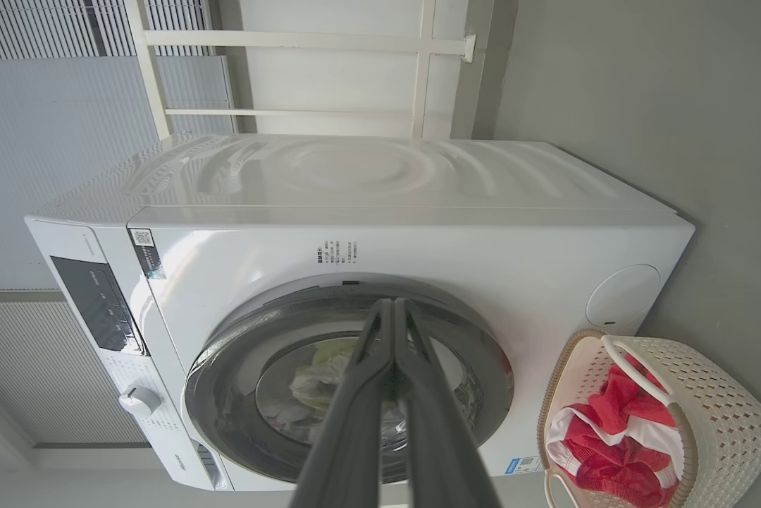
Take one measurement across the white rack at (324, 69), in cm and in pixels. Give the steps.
True span: about 75.1 cm
Opposite edges: (140, 69), (428, 69)
Span in the image = 428 - 140 = 288 px
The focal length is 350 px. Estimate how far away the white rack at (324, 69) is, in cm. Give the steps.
Distance = focal length * true span / span in the image = 350 * 75.1 / 288 = 91.3 cm
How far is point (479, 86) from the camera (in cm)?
88.9
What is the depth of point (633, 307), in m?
0.456
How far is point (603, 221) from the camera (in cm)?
40.4
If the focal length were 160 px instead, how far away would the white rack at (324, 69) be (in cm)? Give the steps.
Distance = focal length * true span / span in the image = 160 * 75.1 / 288 = 41.7 cm
